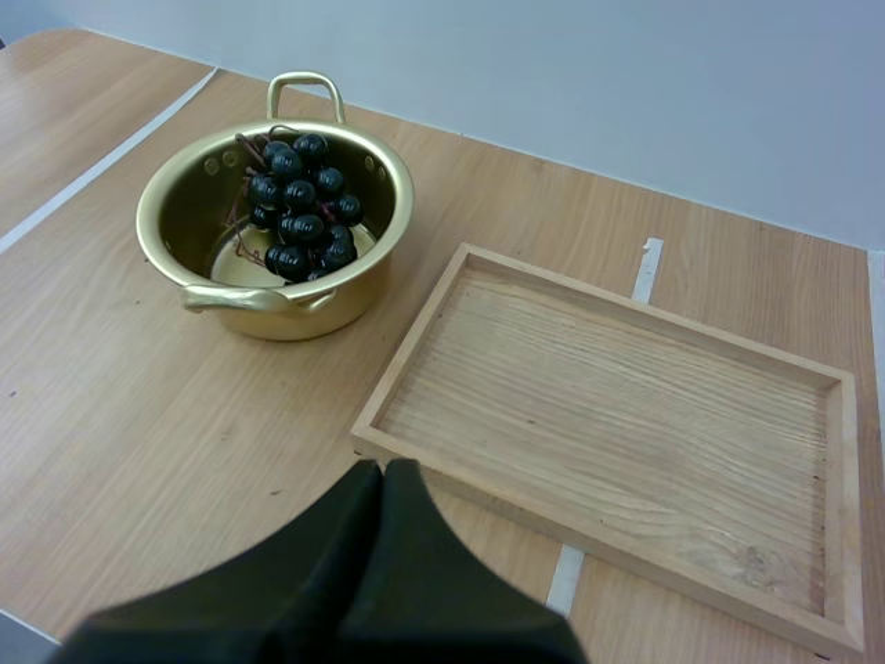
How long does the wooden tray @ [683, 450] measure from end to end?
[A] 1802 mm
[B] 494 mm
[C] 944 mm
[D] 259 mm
D
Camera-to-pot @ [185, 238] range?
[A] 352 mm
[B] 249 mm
A
